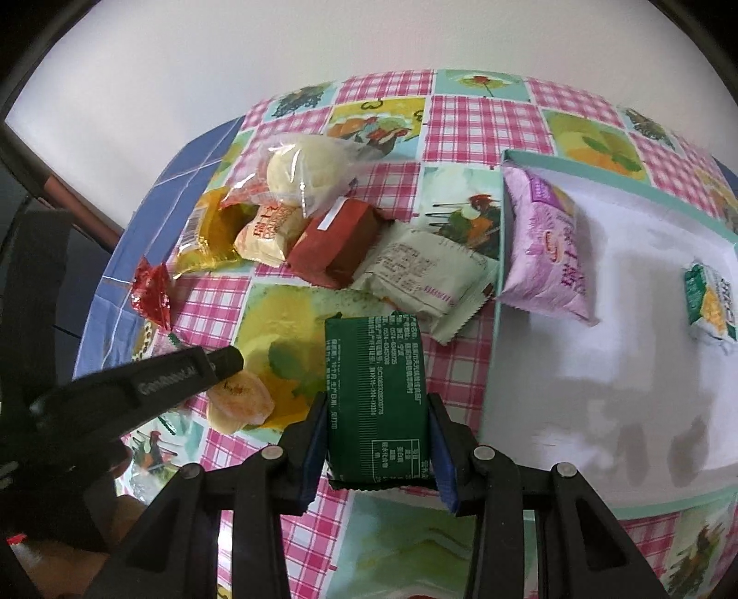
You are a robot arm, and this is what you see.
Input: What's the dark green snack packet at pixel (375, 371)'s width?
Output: 36 millimeters
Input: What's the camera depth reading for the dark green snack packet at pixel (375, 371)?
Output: 108 millimeters
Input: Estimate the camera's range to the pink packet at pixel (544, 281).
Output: 117 millimeters
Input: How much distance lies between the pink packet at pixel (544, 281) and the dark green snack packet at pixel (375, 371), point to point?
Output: 89 millimeters
